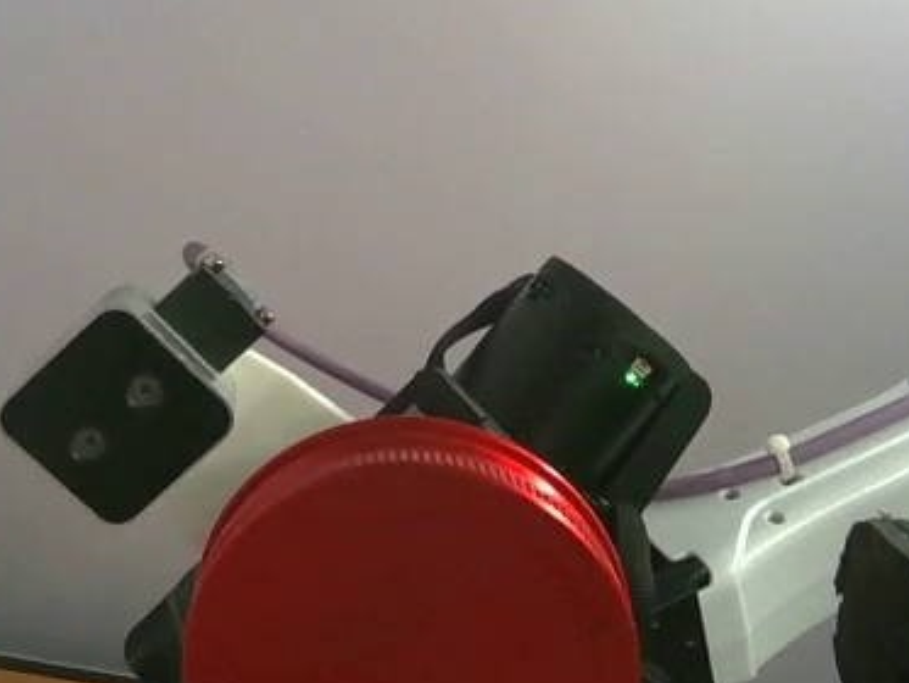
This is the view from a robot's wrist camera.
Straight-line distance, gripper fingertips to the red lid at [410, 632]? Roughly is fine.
approx. 3 centimetres
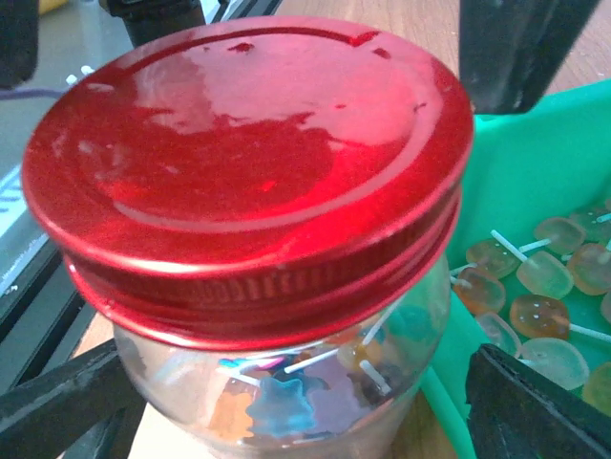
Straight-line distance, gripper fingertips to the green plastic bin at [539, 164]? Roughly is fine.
approx. 14 centimetres
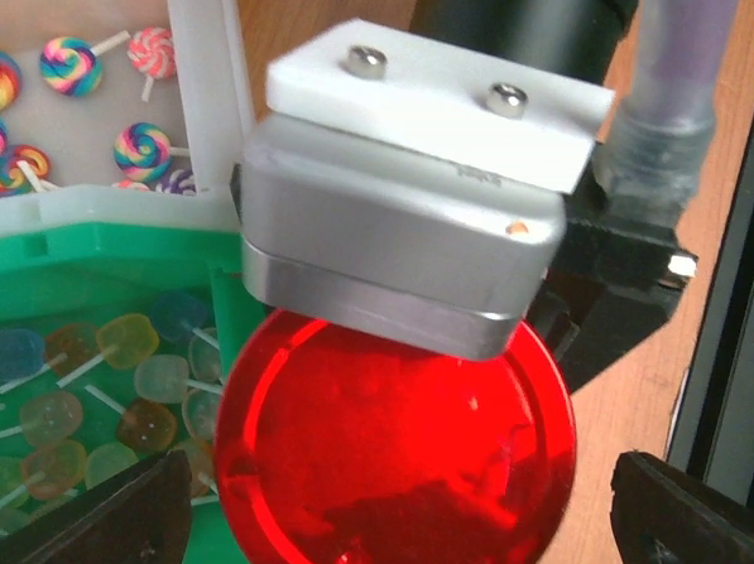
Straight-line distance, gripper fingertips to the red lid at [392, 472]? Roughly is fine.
approx. 1 centimetre
